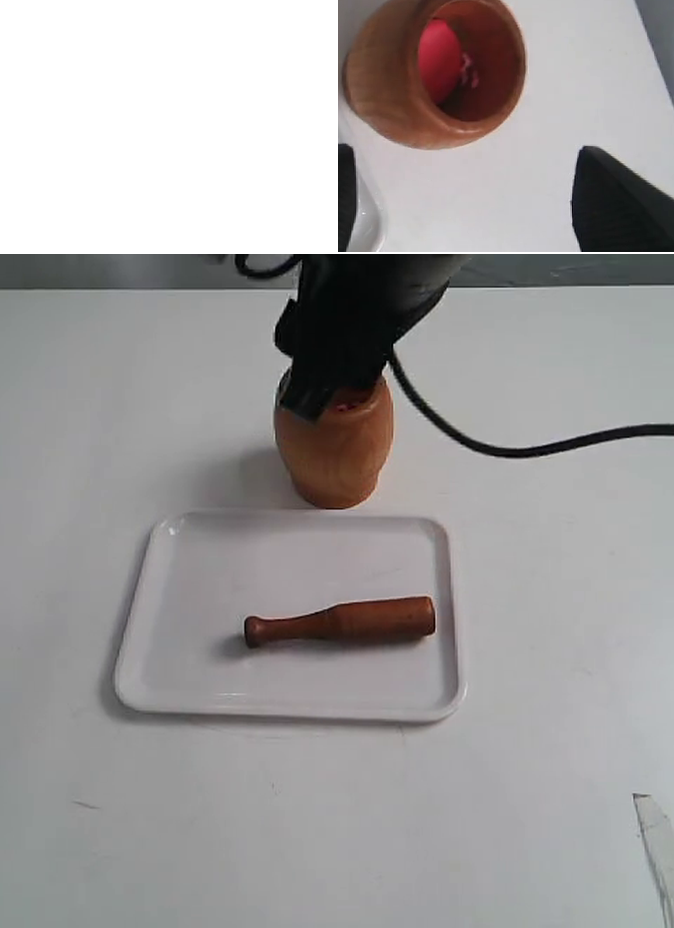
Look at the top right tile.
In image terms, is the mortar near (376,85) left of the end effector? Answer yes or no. Yes.
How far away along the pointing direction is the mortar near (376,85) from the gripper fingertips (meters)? That'd be 0.136 m.
